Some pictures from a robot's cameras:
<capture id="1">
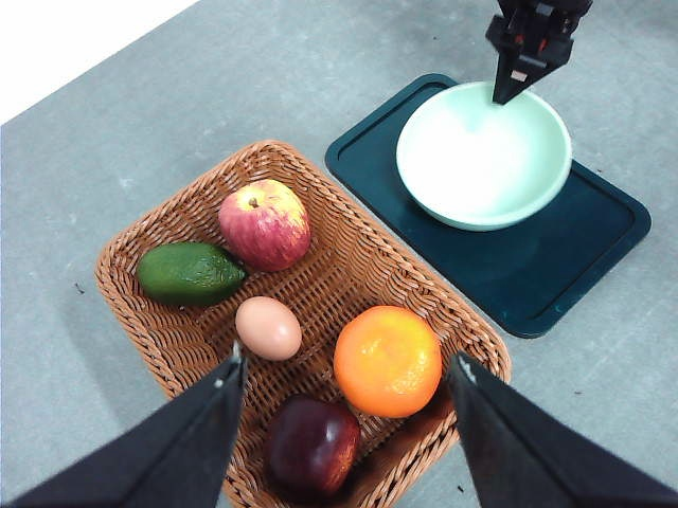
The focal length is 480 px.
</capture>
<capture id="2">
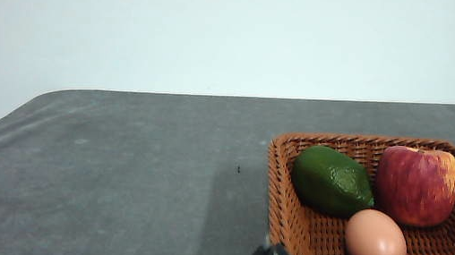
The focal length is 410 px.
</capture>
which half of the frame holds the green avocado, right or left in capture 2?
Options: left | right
right
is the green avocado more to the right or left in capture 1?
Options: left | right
left
